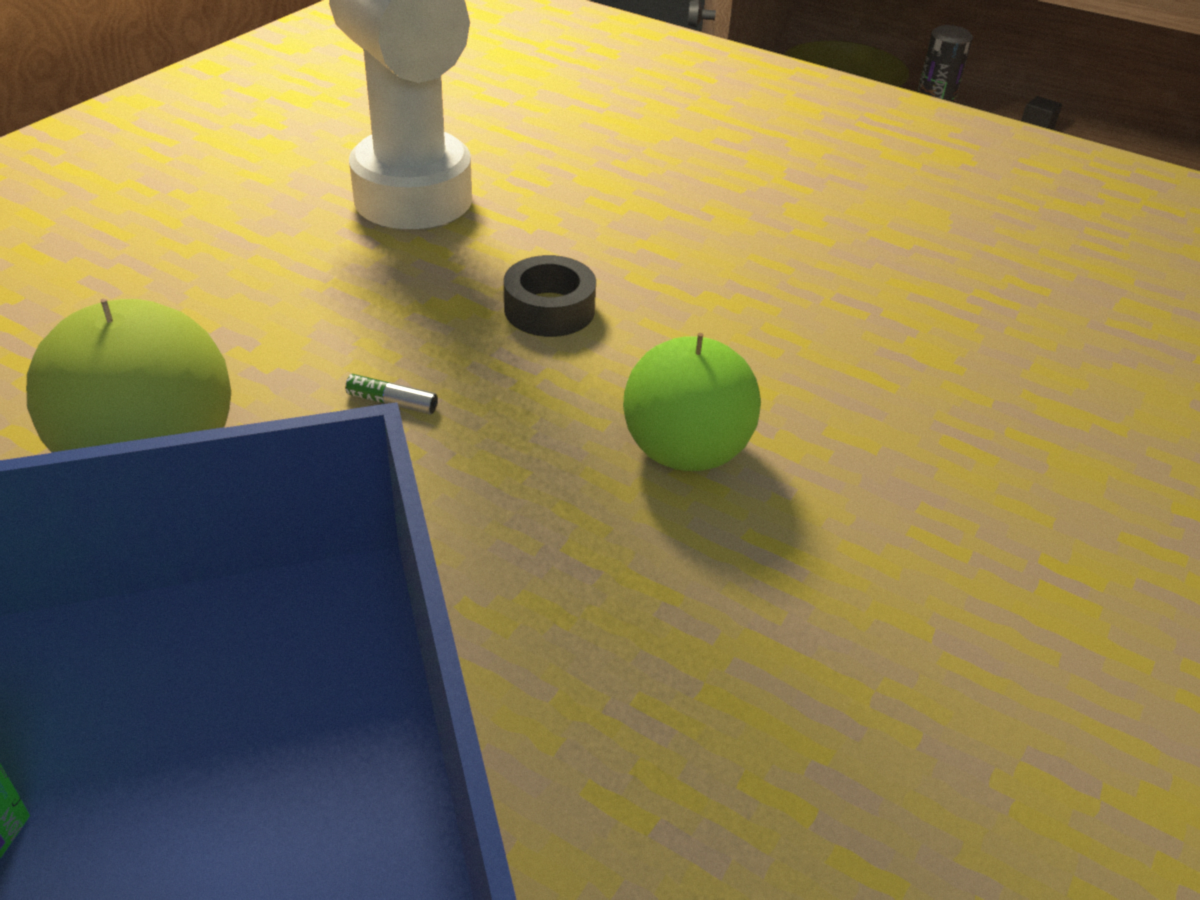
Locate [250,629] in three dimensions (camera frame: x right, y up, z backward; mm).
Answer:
(-135, -69, -431)

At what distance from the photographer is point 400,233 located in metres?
0.653

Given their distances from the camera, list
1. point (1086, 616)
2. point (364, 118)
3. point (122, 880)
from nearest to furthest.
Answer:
point (122, 880) → point (1086, 616) → point (364, 118)

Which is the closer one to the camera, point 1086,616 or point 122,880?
point 122,880

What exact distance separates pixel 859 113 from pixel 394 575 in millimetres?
524

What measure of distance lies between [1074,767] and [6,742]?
379 millimetres

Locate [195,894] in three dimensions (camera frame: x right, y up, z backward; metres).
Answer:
(-0.128, -0.140, -0.353)

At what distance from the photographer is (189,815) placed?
14.68 inches

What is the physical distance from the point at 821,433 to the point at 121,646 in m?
0.319

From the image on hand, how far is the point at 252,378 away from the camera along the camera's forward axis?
54.9 centimetres

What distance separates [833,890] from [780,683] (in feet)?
0.270

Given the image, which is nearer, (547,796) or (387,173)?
(547,796)

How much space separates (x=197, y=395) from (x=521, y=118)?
15.27 inches

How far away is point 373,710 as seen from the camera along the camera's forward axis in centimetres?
40.7

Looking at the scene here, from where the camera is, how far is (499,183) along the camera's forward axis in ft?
2.303

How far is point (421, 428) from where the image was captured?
20.74 inches

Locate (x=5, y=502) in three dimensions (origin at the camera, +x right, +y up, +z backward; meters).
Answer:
(-0.211, -0.019, -0.397)

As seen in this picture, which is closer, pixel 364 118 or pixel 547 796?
pixel 547 796

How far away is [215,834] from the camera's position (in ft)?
1.209

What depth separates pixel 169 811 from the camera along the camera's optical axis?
14.71 inches

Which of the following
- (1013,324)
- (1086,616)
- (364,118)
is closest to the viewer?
(1086,616)

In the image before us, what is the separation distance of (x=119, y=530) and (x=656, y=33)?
0.635 metres

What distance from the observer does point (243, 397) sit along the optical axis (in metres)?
0.538
